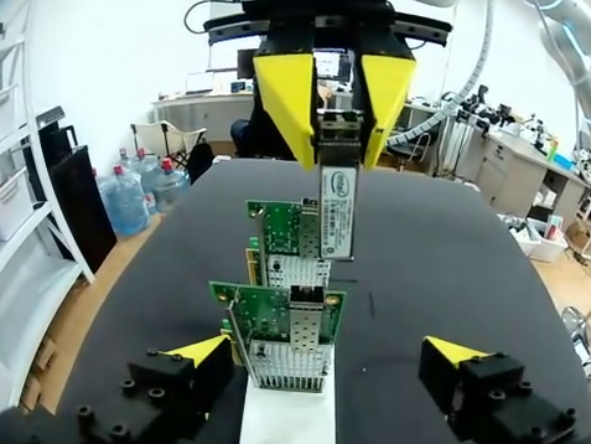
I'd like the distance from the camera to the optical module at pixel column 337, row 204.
approximately 10.6 cm
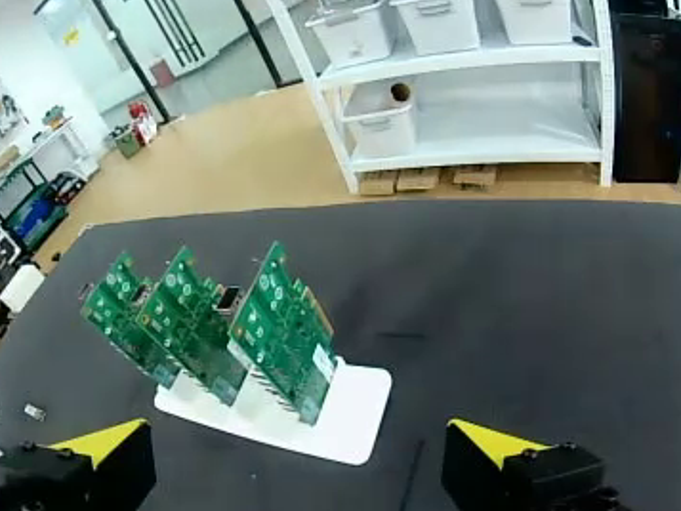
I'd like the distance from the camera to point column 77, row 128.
approximately 379.1 cm
